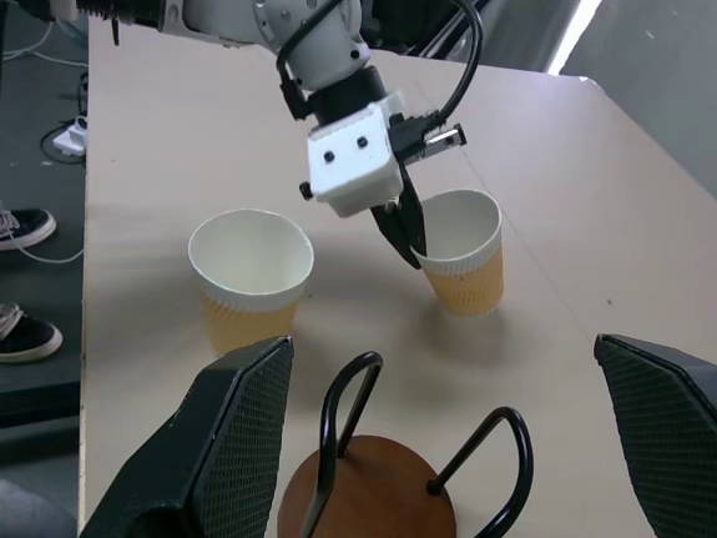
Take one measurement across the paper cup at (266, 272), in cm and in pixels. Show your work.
Actual size ≈ 6.8 cm
Edge pixels: (201, 289), (314, 260)
Apparent size = √((314 − 201)² + (289 − 260)²) = 117 px
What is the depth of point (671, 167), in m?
0.755
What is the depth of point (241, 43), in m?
0.297
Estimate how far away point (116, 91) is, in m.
0.494
